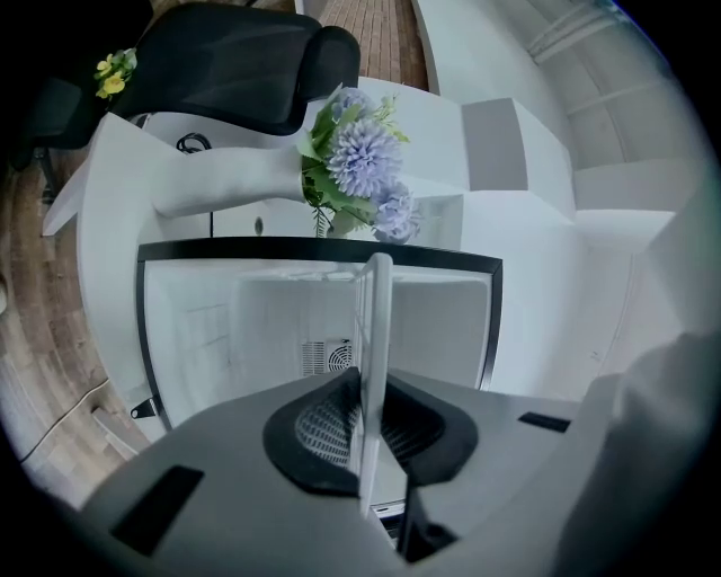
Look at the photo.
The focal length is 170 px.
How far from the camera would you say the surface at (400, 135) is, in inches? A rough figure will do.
The surface at (400, 135) sits about 5 inches away.
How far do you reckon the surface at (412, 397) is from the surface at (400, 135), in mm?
Somewhere around 202 millimeters.
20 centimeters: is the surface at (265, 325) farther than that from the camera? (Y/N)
Y
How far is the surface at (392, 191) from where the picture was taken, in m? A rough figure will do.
0.12 meters, roughly.
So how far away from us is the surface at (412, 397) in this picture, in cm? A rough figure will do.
Roughly 7 centimeters from the viewpoint.
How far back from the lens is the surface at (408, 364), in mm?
Roughly 301 millimeters from the viewpoint.
